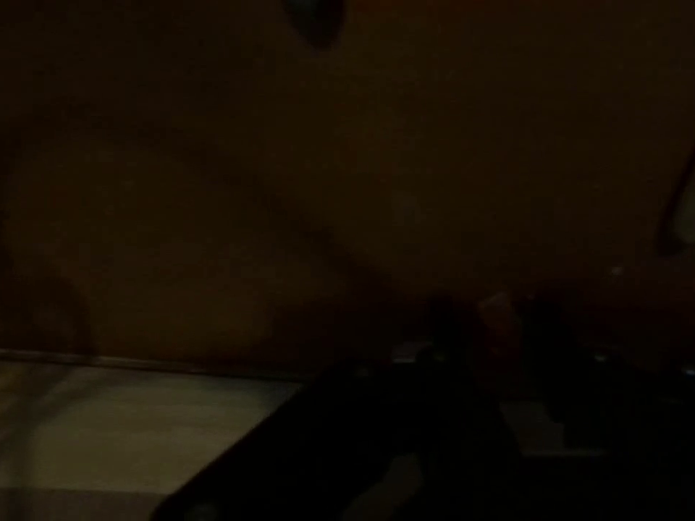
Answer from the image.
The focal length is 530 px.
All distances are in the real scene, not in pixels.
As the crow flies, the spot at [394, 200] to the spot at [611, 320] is 2.7 inches.
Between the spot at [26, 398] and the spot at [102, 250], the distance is 2.5 inches.
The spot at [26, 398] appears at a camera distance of 7.1 inches.
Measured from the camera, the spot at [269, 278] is 6.3 inches away.
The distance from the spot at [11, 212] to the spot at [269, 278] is 2.7 inches.
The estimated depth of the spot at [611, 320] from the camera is 5.6 inches.
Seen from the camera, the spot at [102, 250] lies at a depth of 6.2 inches.
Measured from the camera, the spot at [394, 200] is 5.4 inches away.
